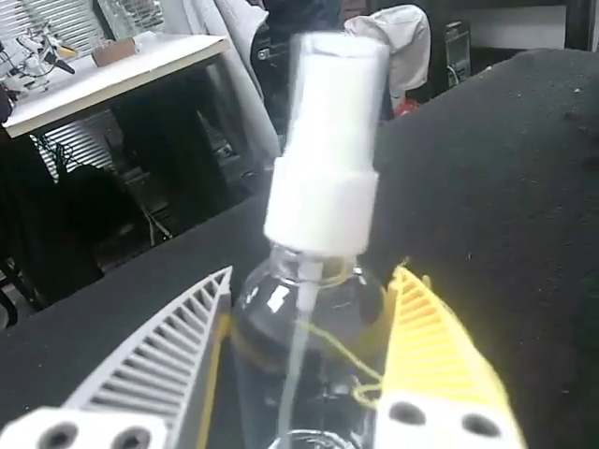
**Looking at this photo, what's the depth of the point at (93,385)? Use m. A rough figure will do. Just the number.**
0.08

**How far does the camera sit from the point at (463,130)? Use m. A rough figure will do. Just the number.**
0.38

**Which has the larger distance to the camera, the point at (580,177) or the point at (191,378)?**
point at (580,177)

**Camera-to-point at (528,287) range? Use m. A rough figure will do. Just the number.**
0.21

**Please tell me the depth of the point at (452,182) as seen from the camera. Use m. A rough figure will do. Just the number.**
0.32

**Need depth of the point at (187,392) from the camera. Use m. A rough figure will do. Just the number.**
0.09

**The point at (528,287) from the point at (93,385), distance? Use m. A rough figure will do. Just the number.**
0.21

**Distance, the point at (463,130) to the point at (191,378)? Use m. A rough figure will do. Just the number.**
0.36

